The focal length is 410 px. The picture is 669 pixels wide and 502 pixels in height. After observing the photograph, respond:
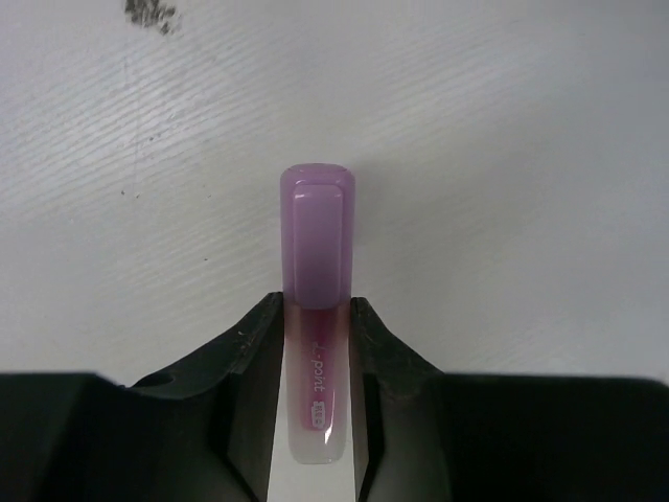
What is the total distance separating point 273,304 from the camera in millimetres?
131

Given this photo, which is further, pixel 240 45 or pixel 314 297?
pixel 240 45

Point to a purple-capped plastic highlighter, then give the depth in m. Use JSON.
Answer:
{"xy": [317, 230], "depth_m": 0.123}

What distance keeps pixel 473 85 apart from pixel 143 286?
6.76 inches

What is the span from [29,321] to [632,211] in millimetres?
292

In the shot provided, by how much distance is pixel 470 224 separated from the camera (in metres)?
0.193

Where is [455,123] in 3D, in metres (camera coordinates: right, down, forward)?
(0.055, -0.059, 0.181)

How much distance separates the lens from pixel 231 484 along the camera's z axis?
75 millimetres

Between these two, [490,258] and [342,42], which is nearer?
[342,42]

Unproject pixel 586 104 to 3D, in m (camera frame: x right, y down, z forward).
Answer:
(0.117, -0.070, 0.184)

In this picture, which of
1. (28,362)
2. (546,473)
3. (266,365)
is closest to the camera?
(546,473)

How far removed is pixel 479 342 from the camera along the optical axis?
0.209 metres

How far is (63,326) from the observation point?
0.610 ft

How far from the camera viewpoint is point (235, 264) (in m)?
0.187

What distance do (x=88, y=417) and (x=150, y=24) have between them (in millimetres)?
171

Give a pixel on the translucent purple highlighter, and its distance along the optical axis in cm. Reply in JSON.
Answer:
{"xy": [317, 251], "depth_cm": 12.6}

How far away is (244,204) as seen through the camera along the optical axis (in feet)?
0.592

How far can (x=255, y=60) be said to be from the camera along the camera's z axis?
167 millimetres

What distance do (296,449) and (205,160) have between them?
4.93 inches
